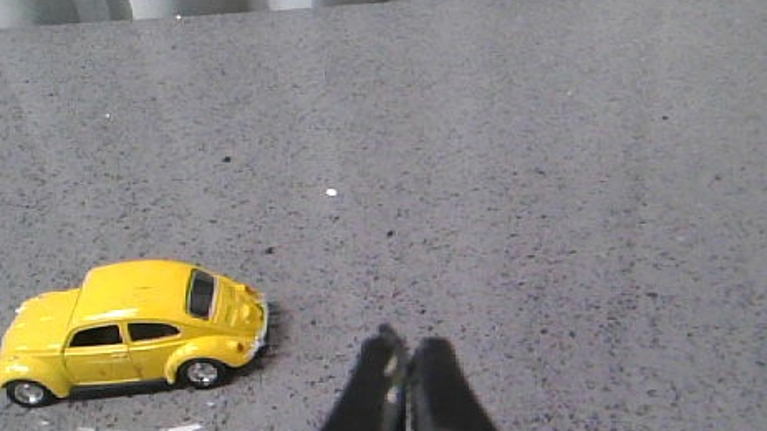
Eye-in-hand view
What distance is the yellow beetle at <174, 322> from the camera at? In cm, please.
31.8 cm

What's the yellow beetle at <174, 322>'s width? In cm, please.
4.8 cm

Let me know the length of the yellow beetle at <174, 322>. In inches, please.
4.1 in

